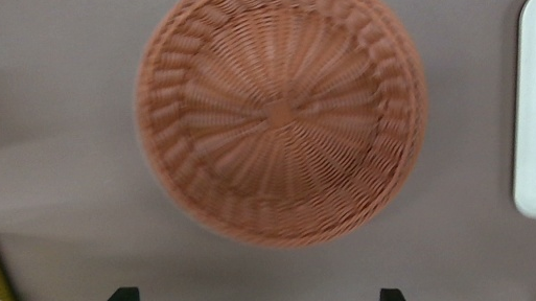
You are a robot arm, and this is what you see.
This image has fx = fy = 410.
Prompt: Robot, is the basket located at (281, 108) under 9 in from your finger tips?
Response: No

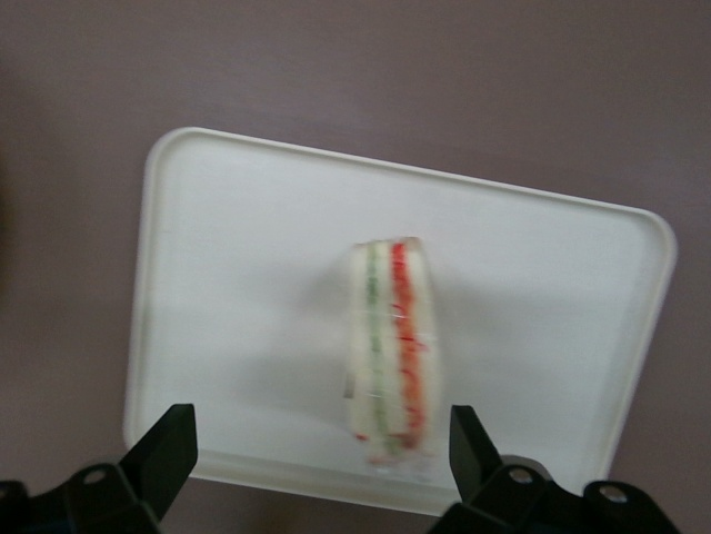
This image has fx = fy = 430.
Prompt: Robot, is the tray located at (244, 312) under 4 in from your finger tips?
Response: No

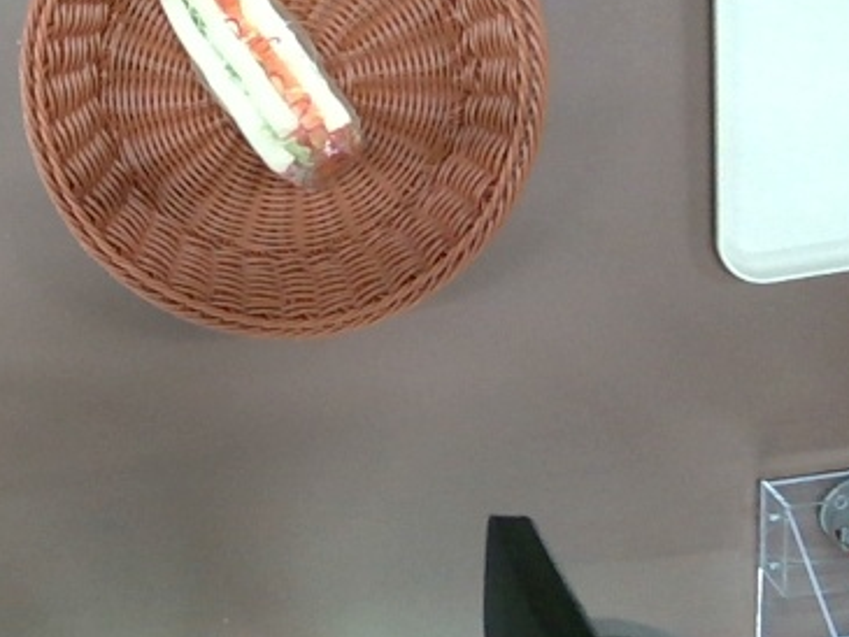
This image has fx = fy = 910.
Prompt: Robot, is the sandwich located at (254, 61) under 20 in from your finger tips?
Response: Yes

